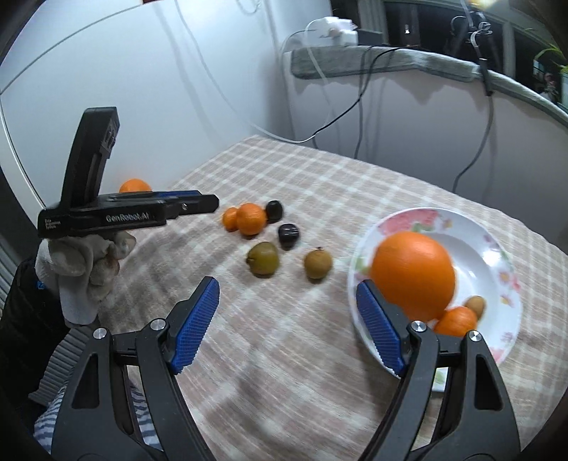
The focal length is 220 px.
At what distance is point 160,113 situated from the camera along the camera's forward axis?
0.326m

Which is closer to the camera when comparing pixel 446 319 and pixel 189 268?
pixel 446 319

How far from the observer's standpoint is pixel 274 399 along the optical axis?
127mm

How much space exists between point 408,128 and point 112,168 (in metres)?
0.588

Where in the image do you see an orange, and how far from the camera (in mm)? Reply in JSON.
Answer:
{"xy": [251, 219], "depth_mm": 246}

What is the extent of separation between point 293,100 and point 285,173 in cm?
32.2

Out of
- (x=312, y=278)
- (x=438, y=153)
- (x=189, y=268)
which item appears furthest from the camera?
(x=438, y=153)

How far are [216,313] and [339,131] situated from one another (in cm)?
49.3

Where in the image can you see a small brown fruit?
(476, 306)

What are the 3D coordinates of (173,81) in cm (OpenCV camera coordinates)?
(-21.6, -27.3, 31.1)

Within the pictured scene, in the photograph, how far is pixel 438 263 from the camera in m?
0.117

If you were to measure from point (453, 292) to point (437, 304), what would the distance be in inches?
0.65

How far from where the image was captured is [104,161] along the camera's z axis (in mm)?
147

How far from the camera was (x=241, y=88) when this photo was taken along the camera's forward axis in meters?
0.431

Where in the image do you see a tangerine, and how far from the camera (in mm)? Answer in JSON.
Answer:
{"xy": [456, 321], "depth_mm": 107}

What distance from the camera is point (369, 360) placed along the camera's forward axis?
0.137 meters

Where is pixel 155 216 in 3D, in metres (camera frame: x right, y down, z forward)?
(-0.098, -0.006, 0.143)

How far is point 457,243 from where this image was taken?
176 mm

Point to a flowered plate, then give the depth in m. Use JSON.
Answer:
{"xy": [408, 216], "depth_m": 0.199}

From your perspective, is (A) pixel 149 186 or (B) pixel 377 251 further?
(A) pixel 149 186

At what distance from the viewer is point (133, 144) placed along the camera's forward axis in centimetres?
31.1
